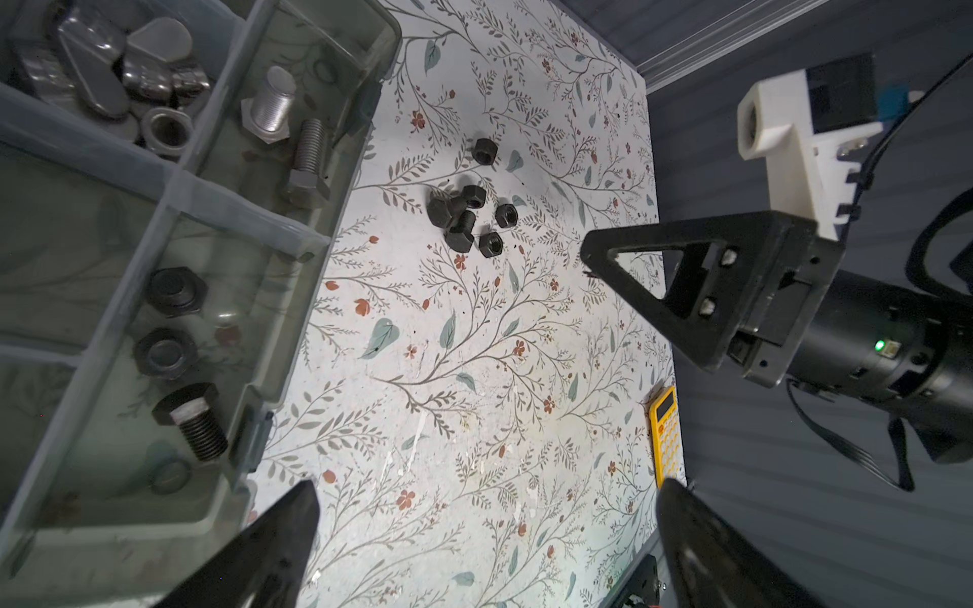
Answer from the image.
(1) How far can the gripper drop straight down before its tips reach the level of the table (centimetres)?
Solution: 16.5 cm.
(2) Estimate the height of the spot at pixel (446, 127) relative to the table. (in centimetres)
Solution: 0.0 cm.
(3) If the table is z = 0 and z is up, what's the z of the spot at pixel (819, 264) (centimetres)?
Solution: 22.7 cm.
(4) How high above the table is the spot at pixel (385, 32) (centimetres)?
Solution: 4.0 cm.
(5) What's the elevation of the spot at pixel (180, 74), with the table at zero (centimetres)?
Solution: 2.5 cm.
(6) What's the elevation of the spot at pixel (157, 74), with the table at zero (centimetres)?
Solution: 3.1 cm.
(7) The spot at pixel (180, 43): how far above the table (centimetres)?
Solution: 3.0 cm.
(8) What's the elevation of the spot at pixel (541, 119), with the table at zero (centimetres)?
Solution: 0.0 cm.
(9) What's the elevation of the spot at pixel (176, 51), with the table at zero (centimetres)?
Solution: 2.9 cm.
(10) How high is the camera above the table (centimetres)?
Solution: 23.8 cm.
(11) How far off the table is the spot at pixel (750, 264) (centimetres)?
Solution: 20.8 cm.
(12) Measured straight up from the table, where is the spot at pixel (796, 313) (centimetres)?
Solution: 21.9 cm.
